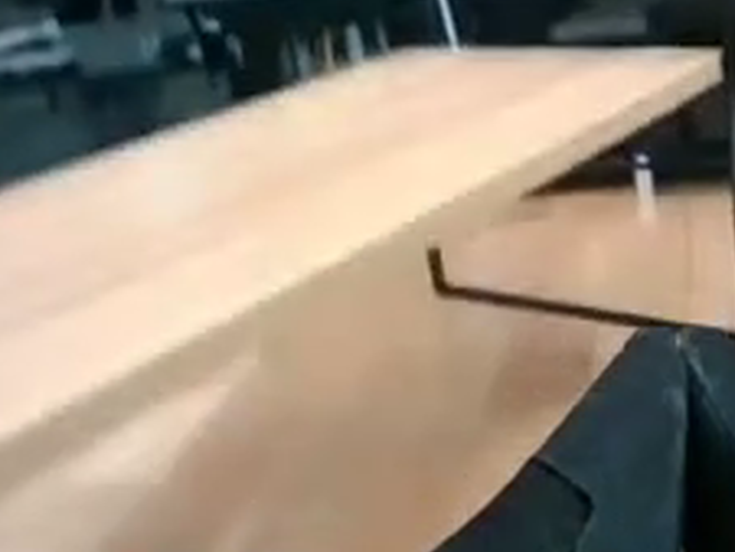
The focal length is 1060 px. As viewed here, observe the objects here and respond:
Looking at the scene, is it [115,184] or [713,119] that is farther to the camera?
[713,119]

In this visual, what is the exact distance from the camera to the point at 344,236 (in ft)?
1.03

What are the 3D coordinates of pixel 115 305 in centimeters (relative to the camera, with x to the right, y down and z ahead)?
(-6.4, 0.7, 30.0)

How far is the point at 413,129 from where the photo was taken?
1.360 feet

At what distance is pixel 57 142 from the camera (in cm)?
298.0

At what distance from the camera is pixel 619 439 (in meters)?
0.08

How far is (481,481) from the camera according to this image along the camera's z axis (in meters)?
0.45

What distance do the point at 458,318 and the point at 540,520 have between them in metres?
0.54

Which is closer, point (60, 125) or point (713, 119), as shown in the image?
point (713, 119)

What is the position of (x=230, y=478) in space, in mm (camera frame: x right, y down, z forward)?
(-57, 89, 497)

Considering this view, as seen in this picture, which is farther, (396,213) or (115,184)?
(115,184)

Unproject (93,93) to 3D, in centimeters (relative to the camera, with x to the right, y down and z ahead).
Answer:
(-49.5, -34.3, 207.2)

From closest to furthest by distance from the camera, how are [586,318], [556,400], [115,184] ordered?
[115,184] → [556,400] → [586,318]

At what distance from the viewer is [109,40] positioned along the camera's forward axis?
2238 millimetres

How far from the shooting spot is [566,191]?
769 mm

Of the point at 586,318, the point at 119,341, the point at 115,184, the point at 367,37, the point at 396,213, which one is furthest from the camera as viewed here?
the point at 367,37

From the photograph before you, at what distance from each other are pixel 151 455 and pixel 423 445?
0.432 ft

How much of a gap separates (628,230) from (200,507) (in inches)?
13.14

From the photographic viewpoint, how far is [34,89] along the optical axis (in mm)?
2142

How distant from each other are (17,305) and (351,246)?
0.301 feet

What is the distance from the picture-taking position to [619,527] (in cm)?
6.4

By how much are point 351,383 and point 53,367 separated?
298mm

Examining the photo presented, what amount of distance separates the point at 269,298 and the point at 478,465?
8.18 inches
